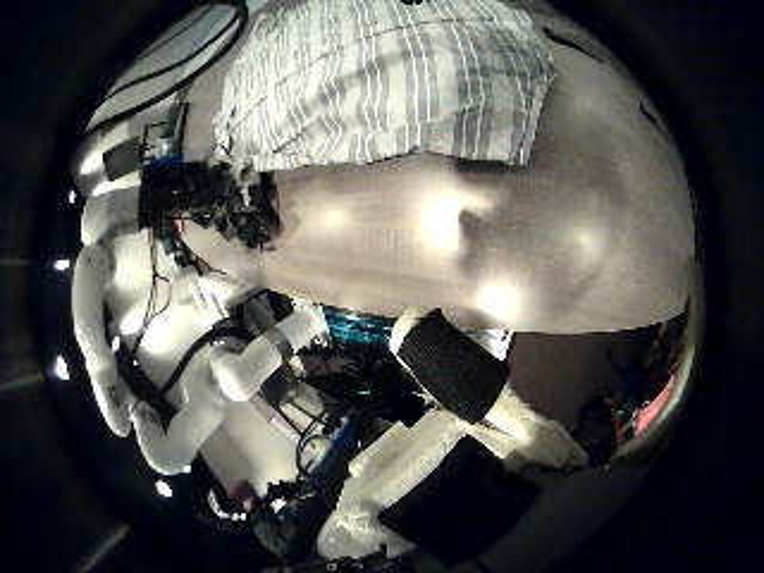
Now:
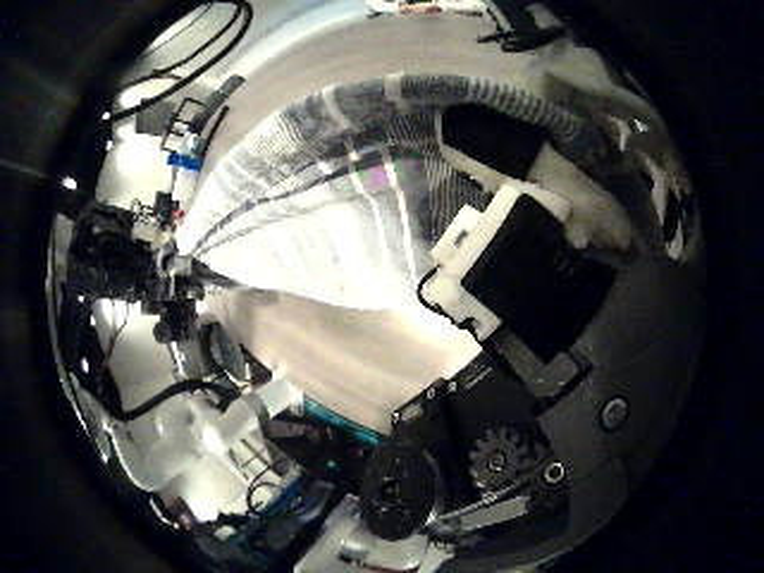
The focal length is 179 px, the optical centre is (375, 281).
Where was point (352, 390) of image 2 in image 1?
[357, 267]
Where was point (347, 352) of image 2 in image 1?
[339, 218]
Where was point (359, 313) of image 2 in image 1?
[338, 167]
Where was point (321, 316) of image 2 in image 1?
[306, 194]
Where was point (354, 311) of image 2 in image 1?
[333, 167]
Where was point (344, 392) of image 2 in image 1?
[351, 275]
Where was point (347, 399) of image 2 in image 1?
[356, 284]
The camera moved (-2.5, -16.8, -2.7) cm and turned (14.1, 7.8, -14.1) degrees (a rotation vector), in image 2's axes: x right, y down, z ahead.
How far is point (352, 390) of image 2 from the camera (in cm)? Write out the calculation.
Same point in image 1: (357, 267)
Lens distortion: too large to triangulate
Depth ≈ 30.3 cm
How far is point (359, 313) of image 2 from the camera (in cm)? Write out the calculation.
Same point in image 1: (338, 167)
Lens distortion: too large to triangulate
Depth ≈ 28.3 cm
